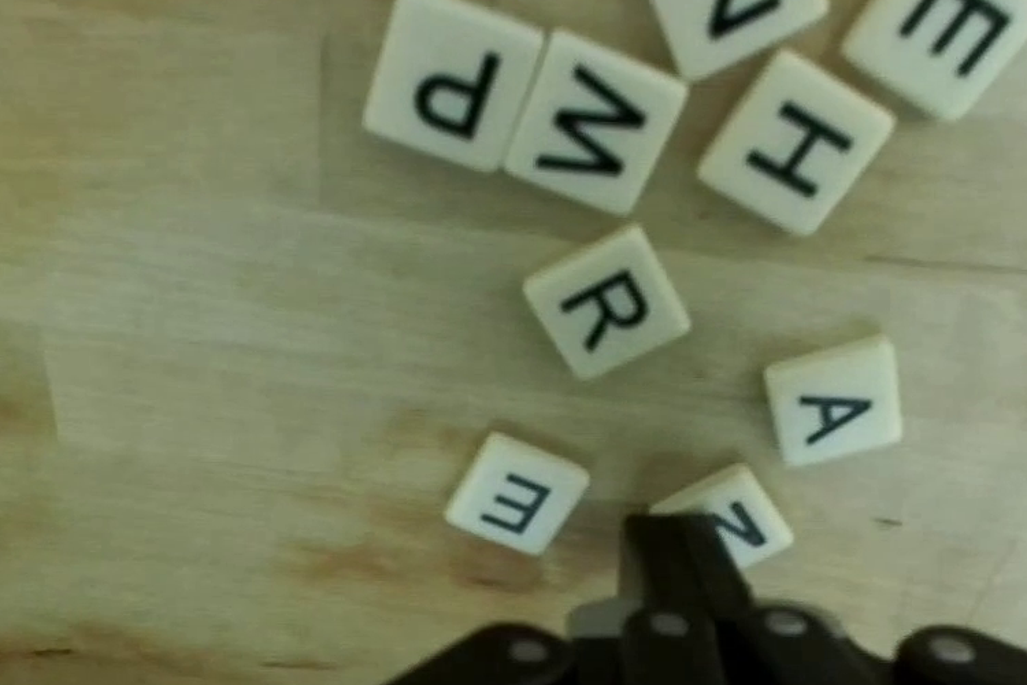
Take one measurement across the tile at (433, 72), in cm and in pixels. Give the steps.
Physical size ≈ 1.9 cm
Edges: (381, 55), (523, 102)
Size in the image = √((523 - 381)² + (102 - 55)²) = 150 px
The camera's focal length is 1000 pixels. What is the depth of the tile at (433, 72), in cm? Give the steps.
Distance from the camera = focal length × physical size / size in the image = 1000 × 1.9 / 150 = 12.7 cm
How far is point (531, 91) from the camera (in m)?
0.127
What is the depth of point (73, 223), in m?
0.144
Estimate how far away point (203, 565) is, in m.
0.184
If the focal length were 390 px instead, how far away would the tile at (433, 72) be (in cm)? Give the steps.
Distance from the camera = focal length × physical size / size in the image = 390 × 1.9 / 150 = 4.9 cm
